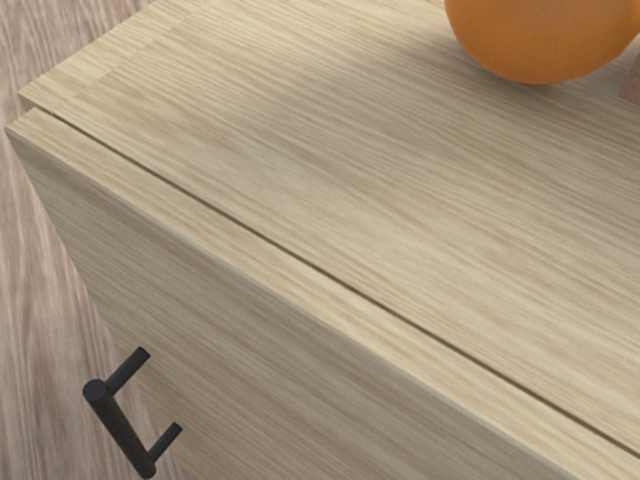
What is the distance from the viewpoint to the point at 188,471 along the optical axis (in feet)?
1.638

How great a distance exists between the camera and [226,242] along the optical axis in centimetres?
18.8

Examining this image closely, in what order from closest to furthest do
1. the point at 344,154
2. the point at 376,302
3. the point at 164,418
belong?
the point at 376,302
the point at 344,154
the point at 164,418

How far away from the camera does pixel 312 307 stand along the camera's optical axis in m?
0.175

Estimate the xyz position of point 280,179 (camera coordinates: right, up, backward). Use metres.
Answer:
(-0.013, 0.020, -0.203)

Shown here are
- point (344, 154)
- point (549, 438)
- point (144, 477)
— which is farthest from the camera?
point (144, 477)

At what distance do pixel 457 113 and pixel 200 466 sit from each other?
0.334 m

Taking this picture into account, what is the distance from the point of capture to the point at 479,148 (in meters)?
0.213

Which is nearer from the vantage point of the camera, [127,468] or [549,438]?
[549,438]

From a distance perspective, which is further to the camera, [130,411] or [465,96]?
[130,411]

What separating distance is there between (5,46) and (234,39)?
727 millimetres

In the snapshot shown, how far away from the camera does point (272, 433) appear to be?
27.6cm

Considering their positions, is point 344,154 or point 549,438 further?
point 344,154

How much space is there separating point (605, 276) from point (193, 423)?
0.839 feet

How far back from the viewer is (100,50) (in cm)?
24.1

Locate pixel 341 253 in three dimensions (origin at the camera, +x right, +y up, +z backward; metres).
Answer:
(0.006, -0.004, -0.186)

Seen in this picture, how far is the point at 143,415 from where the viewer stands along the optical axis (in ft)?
1.760

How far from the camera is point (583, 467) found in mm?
149

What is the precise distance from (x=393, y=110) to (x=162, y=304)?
0.375ft

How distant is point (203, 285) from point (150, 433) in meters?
0.370

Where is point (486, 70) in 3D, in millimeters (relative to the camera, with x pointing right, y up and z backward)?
(63, 64, -238)

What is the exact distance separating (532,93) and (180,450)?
13.83 inches

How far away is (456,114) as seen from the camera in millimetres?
223
